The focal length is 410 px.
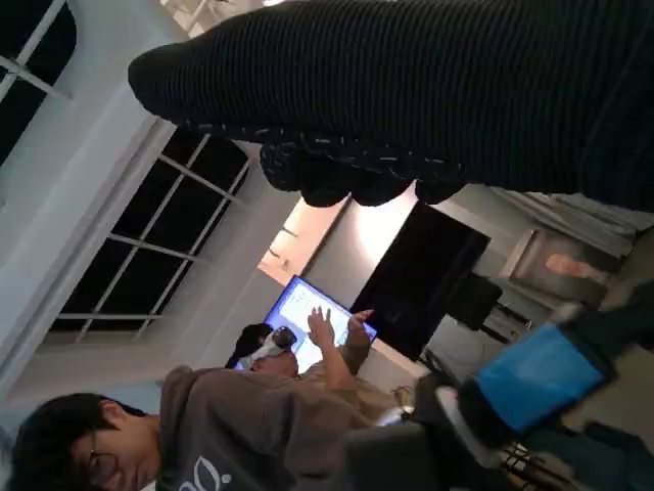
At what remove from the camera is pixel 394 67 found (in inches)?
2.62

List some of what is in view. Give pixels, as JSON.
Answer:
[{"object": "person", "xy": [203, 431]}]

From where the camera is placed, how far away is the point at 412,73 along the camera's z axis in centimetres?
6.6

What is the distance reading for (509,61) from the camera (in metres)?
0.061

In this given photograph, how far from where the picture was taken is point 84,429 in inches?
24.67

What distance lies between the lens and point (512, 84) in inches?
2.43
